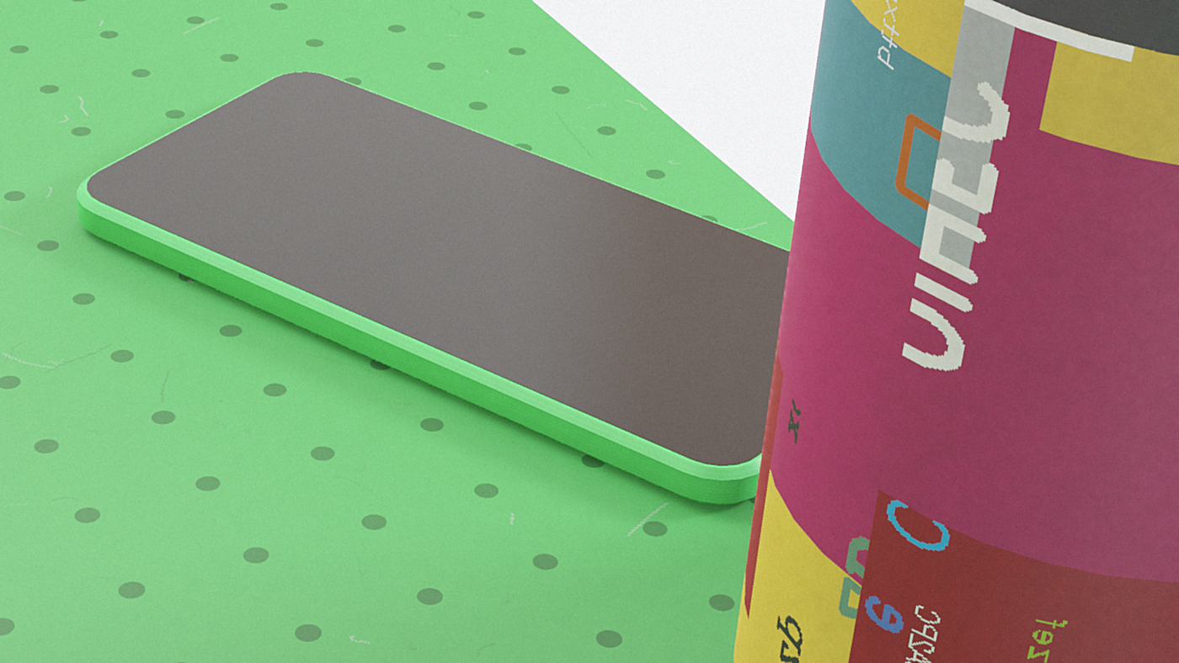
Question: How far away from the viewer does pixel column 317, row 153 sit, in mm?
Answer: 468 mm

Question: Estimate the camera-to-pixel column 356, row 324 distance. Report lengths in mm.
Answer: 417 mm

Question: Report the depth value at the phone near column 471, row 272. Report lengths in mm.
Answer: 433 mm

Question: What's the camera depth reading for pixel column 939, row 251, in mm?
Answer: 226 mm

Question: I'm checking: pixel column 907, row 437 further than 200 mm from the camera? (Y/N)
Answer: Y

